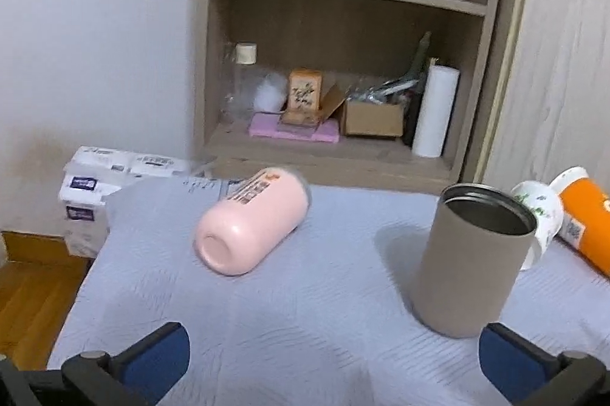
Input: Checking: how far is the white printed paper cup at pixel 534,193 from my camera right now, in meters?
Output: 0.450 m from the camera.
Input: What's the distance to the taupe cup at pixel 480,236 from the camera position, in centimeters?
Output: Roughly 29.1 cm.
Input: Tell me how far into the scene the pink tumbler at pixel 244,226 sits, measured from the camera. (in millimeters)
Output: About 357 mm.
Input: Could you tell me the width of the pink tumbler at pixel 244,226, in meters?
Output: 0.060 m
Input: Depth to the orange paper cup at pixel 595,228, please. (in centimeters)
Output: The orange paper cup at pixel 595,228 sits about 44.6 cm away.
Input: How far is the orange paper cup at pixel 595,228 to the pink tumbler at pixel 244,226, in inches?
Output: I'd say 14.8 in.
